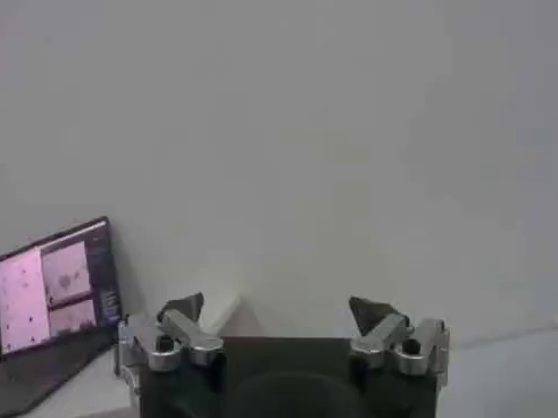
**depth from camera for the point at (406,232)
Give it in m.**
0.687 metres

**Distance of the point at (260,281) relative to the point at (250,127), in m?**
0.308 metres

**In terms of distance to the camera, which is greater: the point at (535,90) or the point at (260,281)?**
The point at (260,281)

**So how far away from us is the point at (250,127) in this picture, in m?**
0.735 metres

**From the camera, how far is the point at (80,383), in m?**
0.563 metres

**Please report the distance between the lens and the point at (100,325). Give it in m.**
0.775 metres

**How far into the scene is the point at (101,199), counting from the camera, in m?**
0.832 metres

